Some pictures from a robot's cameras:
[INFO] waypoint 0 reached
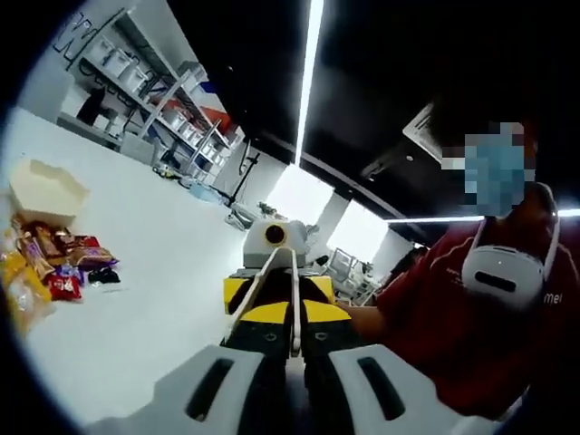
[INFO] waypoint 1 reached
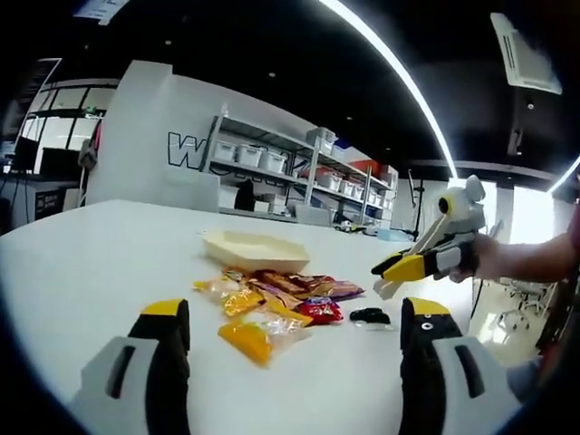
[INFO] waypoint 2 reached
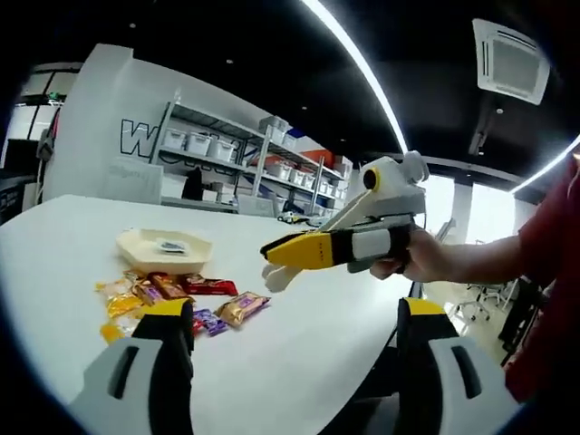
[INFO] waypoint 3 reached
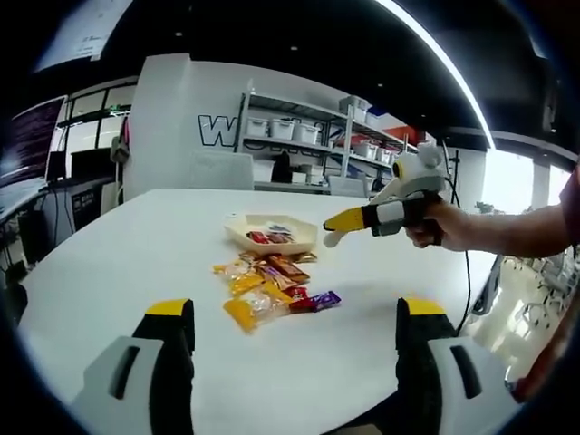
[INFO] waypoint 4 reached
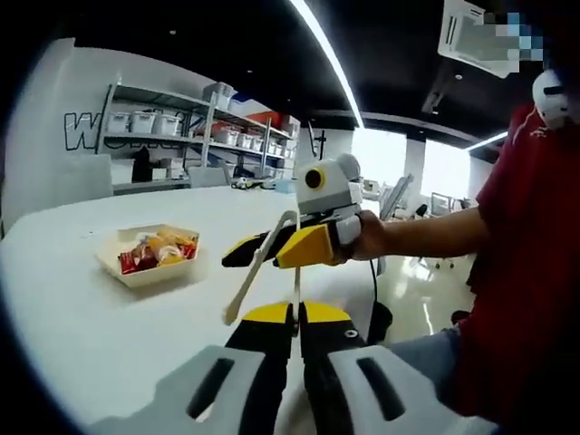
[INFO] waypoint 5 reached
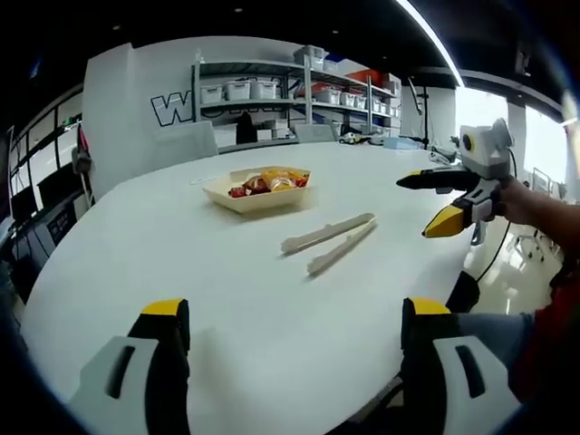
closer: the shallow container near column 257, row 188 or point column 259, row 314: point column 259, row 314
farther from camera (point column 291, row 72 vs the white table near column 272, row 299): point column 291, row 72
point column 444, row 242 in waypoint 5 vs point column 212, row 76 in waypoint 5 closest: point column 444, row 242 in waypoint 5
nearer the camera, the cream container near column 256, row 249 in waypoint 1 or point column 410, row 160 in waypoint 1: cream container near column 256, row 249 in waypoint 1
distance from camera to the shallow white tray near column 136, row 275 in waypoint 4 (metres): 0.17
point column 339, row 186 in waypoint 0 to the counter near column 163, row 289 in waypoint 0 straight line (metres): 5.72
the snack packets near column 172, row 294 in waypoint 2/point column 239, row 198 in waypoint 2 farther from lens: point column 239, row 198 in waypoint 2
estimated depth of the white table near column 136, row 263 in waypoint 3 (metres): 0.24
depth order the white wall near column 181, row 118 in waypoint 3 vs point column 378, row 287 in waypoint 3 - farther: white wall near column 181, row 118 in waypoint 3
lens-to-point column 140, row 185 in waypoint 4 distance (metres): 1.62
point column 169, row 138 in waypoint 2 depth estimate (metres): 1.75
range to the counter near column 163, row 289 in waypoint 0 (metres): 0.23
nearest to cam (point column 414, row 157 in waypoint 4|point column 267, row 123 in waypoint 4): point column 267, row 123 in waypoint 4
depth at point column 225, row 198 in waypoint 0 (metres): 2.07
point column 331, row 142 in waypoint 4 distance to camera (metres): 5.72
